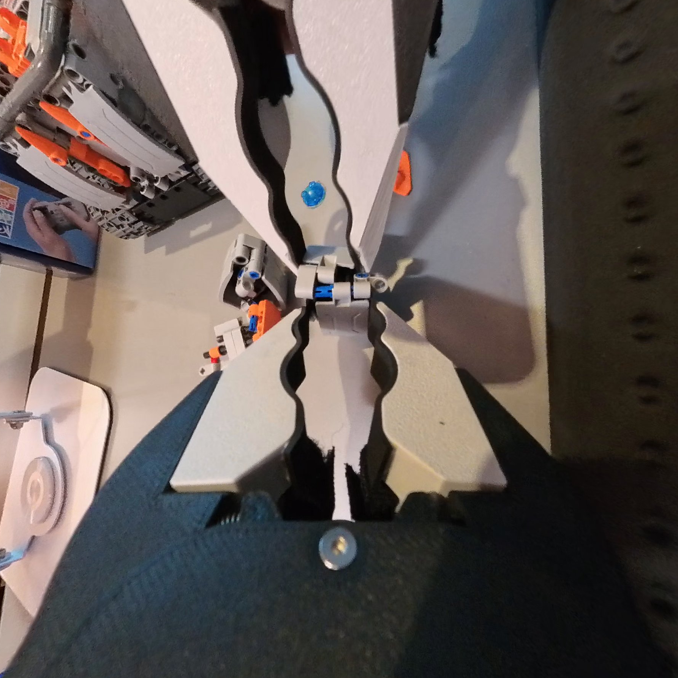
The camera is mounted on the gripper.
(1) I need the depth offset of the small grey brick assy seen at (333, 291) relative to the point at (140, 631), please. Round it.
Solution: 4 inches
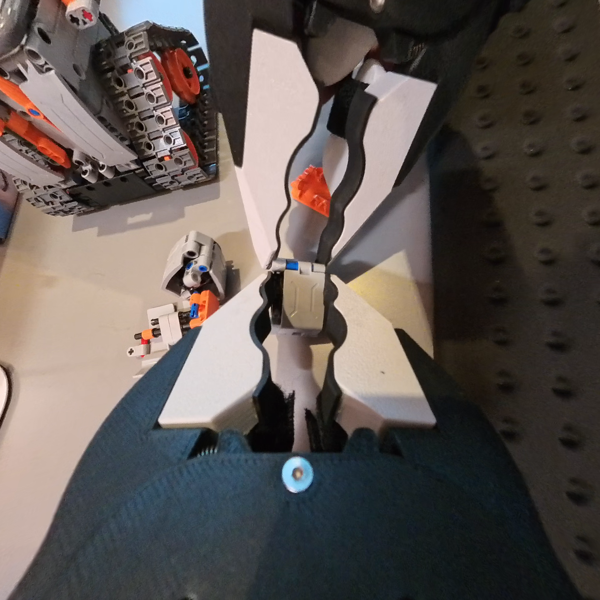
(2) I need the depth offset of the desk seen at (81, 292) relative to the blue pin seen at (292, 265), please. Round it.
Solution: 3 inches
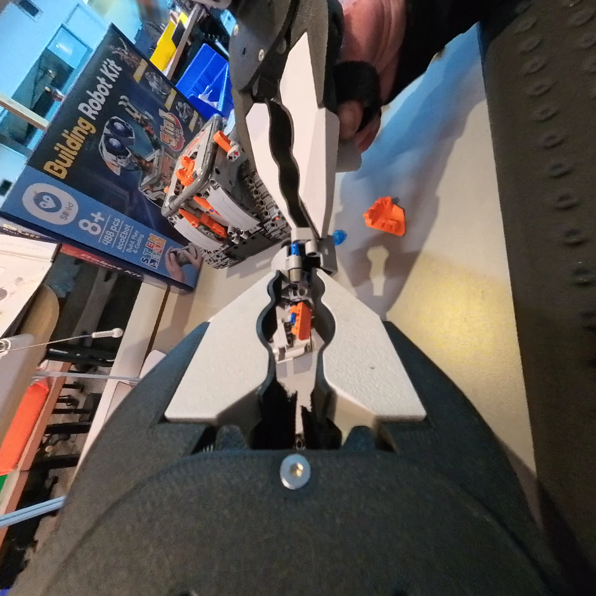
(3) I need the depth offset of the kit box seen at (97, 155) relative to the small grey brick assembly seen at (298, 258), please. Round it.
Solution: 7 inches
